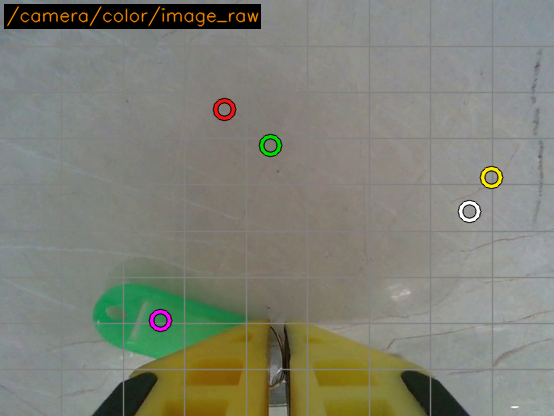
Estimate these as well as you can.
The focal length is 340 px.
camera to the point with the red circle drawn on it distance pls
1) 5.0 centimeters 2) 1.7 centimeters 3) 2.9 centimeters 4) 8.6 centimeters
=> 4
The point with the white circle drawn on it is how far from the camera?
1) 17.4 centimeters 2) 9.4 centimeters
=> 2
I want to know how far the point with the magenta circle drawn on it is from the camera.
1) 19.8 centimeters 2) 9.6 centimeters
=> 2
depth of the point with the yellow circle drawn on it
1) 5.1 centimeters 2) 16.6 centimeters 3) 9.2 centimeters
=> 3
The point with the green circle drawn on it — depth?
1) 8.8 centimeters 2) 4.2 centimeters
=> 1
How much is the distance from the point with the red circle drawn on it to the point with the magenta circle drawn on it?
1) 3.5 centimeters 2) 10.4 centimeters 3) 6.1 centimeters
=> 3
